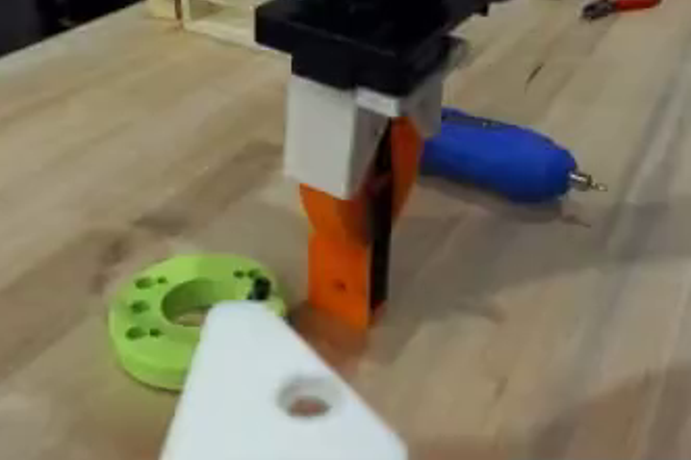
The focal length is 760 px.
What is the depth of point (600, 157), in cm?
56.9
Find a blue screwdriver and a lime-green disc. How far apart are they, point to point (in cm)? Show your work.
Blue screwdriver: pixel (488, 152), depth ≈ 49.9 cm
Lime-green disc: pixel (169, 294), depth ≈ 39.4 cm
Gap across the image ≈ 19.5 cm
Depth gap = 49.9 - 39.4 = 10.5 cm
Straight-line distance = sqrt(gap across the image^2 + depth gap^2) = sqrt(19.5^2 + 10.5^2) = 22.1 cm
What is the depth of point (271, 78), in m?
0.660
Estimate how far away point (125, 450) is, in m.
0.335
